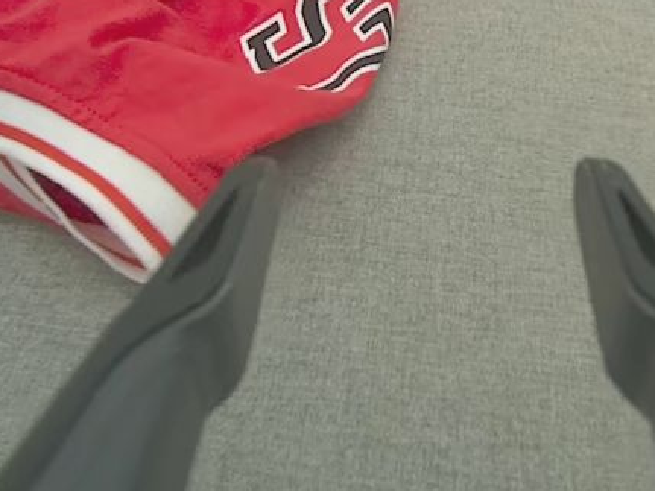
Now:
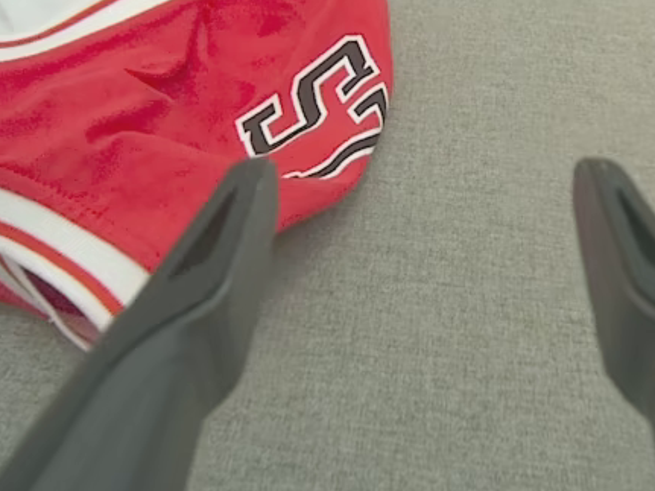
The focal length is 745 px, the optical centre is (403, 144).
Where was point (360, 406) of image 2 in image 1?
[370, 308]
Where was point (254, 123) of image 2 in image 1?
[259, 41]
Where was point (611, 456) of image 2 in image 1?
hidden
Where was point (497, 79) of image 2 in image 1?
[503, 3]
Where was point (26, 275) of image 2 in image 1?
[34, 178]
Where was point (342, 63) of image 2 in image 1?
out of view
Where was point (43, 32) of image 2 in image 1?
out of view
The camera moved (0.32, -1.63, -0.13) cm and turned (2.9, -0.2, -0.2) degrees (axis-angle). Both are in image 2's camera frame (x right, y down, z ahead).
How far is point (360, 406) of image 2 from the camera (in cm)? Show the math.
Match in image 1: (370, 308)
Lens distortion: small
With the camera's turn undone = (370, 308) rotated by (-2.9, 0.2, 0.2) degrees = (372, 348)
Parallax in y = 348 − 406 = -58 px
Pixels from centre = 348 − 144 = 204 px
Depth = (focal length × move down − pixels from centre × move ahead) ÷ parallax = (745 × (-1.63) − 204 × (-0.13)) ÷ (-58) = (-1214.35 − (-26.52)) ÷ (-58) = -1187.83 ÷ (-58) = 20.5 cm
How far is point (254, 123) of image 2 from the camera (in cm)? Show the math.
Match in image 1: (259, 41)
Lens distortion: small
With the camera's turn undone = (259, 41) rotated by (-2.9, 0.2, 0.2) degrees = (263, 79)
Parallax in y = 79 − 123 = -44 px
Pixels from centre = 79 − 144 = -65 px
Depth = (focal length × move down − pixels from centre × move ahead) ÷ parallax = (745 × (-1.63) − (-65) × (-0.13)) ÷ (-44) = (-1214.35 − 8.45) ÷ (-44) = -1222.8 ÷ (-44) = 27.8 cm
